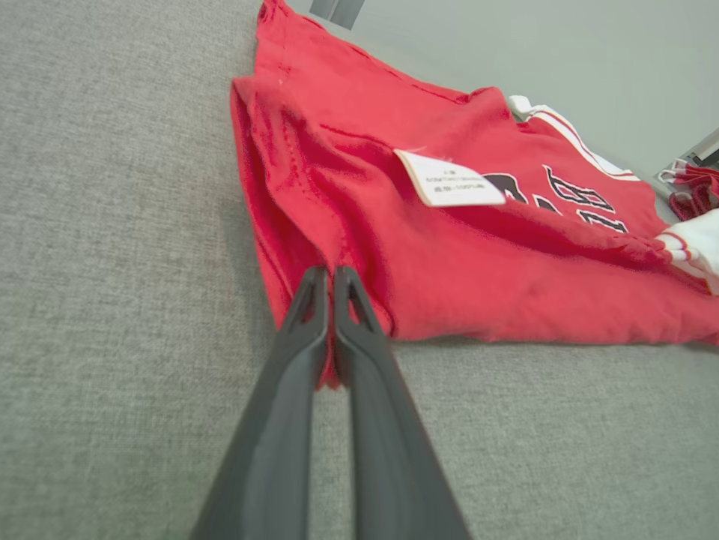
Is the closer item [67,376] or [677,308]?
[67,376]

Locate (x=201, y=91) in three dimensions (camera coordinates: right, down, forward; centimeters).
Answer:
(-7.4, -8.5, 16.1)

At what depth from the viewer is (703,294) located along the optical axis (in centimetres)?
27.3

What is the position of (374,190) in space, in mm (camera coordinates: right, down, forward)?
(5, -27, 126)

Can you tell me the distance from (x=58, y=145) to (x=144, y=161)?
2.8 cm

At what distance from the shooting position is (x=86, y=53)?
0.141m

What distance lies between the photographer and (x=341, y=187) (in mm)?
121

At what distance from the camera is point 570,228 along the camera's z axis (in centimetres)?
21.2

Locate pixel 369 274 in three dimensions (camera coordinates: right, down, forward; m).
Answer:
(0.003, 0.001, 0.122)

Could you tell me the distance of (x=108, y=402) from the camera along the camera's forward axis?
0.089 metres

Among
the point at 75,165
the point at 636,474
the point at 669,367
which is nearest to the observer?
the point at 75,165

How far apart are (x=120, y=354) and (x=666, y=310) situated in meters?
0.292

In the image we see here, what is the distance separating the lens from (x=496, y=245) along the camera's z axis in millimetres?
191

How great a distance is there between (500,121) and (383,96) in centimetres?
10.1

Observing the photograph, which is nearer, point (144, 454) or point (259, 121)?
point (144, 454)

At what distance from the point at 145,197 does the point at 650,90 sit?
1.057 m

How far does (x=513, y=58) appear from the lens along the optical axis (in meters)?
0.697

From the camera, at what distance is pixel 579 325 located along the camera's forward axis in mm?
195

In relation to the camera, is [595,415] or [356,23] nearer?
[595,415]

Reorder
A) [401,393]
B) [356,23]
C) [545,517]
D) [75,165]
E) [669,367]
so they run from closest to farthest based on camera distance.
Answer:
1. [401,393]
2. [75,165]
3. [545,517]
4. [669,367]
5. [356,23]

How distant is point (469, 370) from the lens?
154 millimetres

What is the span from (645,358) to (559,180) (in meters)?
0.128

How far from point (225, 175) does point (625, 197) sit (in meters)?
0.326
